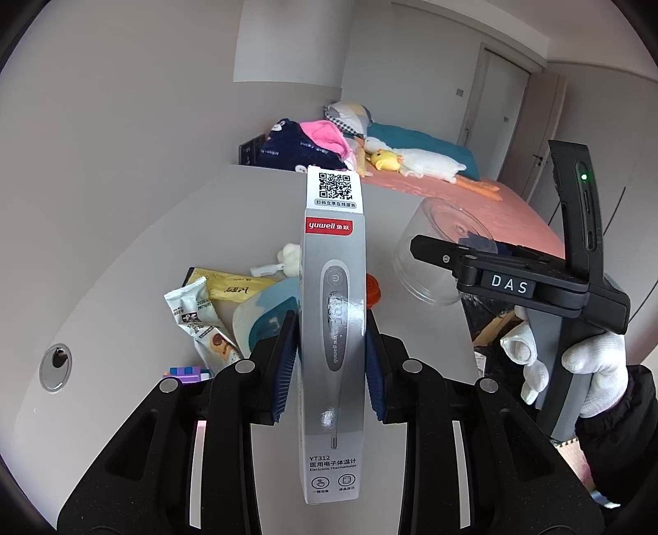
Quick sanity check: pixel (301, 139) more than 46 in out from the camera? no
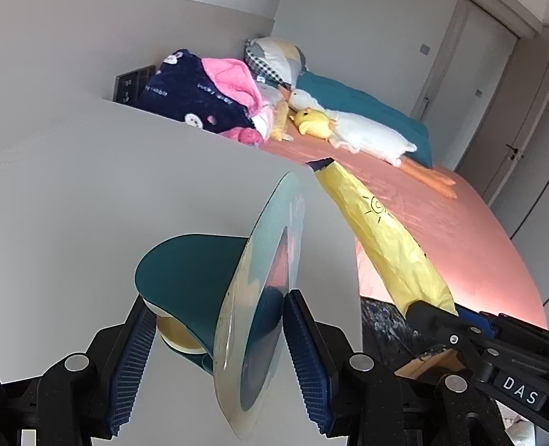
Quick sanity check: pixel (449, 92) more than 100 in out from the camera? yes
